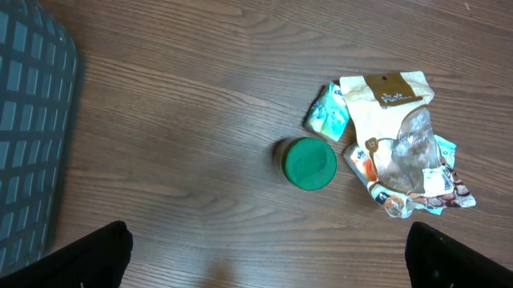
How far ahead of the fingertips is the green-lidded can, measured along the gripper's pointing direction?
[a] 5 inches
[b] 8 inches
b
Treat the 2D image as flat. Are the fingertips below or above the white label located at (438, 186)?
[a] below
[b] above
a
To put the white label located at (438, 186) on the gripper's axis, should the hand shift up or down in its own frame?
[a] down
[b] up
a
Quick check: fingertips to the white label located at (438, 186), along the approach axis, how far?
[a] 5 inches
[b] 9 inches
b
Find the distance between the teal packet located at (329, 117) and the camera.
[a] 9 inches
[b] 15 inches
b
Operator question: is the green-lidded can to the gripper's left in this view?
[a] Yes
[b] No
b
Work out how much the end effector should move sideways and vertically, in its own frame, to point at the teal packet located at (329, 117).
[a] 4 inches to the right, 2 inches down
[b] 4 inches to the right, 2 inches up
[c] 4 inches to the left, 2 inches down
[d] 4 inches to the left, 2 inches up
a
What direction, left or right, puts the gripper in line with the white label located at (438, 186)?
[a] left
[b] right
b
